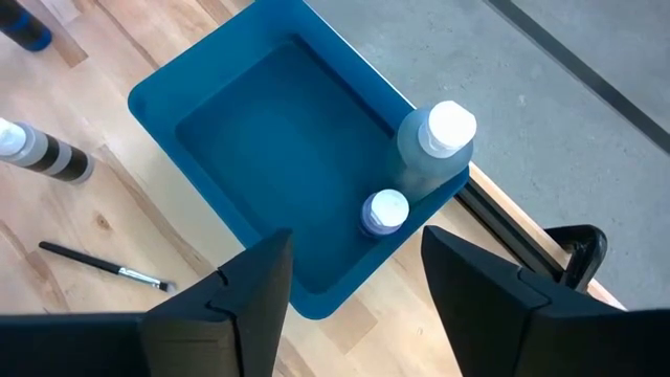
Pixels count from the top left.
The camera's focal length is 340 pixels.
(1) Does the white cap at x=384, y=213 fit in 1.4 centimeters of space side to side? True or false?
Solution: False
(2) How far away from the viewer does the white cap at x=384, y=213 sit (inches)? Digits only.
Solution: 9.5
